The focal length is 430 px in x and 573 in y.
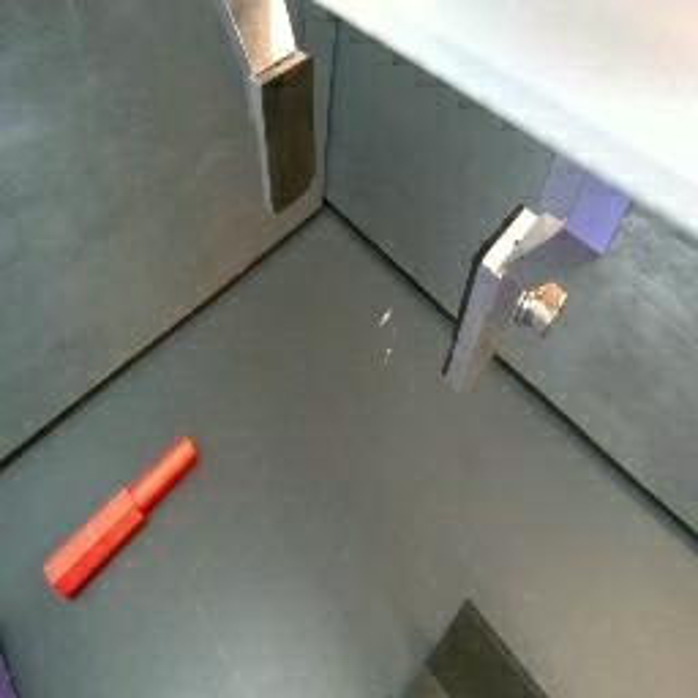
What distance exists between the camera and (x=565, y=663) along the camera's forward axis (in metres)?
0.252

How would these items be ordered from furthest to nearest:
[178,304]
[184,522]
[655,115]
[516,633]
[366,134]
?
[366,134]
[178,304]
[184,522]
[516,633]
[655,115]

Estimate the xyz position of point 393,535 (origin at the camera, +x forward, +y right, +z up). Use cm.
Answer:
(28.7, 3.6, -9.3)

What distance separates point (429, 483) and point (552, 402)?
0.364 ft

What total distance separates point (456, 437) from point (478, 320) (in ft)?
0.701

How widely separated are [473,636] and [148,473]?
0.712ft

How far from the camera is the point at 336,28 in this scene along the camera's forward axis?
1.425 ft

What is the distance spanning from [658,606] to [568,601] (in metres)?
0.056

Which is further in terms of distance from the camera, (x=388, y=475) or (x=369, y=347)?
(x=369, y=347)

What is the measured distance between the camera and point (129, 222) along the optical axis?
13.28 inches

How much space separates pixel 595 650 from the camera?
10.05 inches

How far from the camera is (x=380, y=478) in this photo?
1.004 feet

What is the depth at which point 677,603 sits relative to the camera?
0.268 m

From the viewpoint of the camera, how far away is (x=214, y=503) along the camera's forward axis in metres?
0.296

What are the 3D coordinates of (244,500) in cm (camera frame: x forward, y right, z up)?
(29.7, -6.7, -7.8)

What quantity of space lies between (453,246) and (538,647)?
0.233 metres

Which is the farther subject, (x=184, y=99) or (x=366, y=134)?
(x=366, y=134)

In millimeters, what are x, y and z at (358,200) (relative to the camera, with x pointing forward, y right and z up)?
(419, 18, 112)

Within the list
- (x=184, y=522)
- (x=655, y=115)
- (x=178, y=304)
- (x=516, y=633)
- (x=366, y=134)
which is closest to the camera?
(x=655, y=115)

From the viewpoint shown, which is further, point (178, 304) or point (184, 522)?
point (178, 304)

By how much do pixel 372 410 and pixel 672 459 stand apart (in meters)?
0.208

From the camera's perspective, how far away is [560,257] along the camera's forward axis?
0.101 m

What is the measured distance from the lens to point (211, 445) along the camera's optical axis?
1.038 ft
